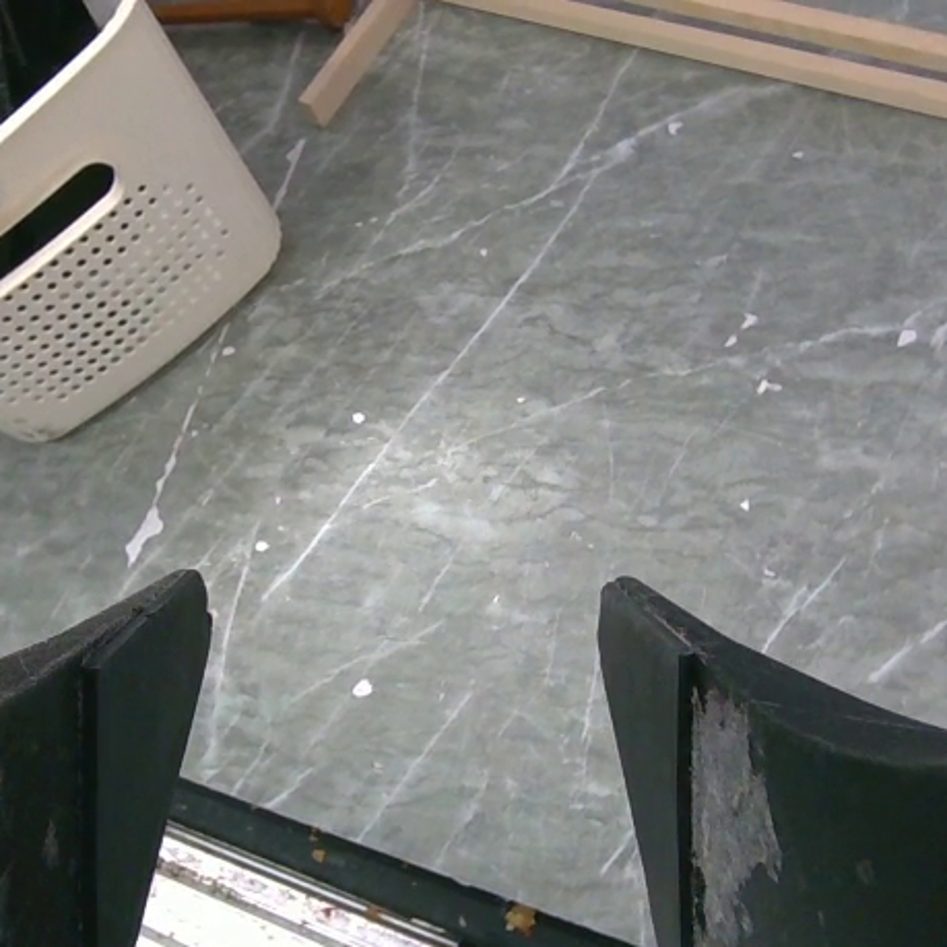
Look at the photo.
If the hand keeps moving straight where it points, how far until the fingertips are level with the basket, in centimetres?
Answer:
around 30.0 cm
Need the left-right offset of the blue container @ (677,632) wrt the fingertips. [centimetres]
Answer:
can't see any blue container
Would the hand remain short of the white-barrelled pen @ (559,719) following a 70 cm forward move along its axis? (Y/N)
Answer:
not in the image
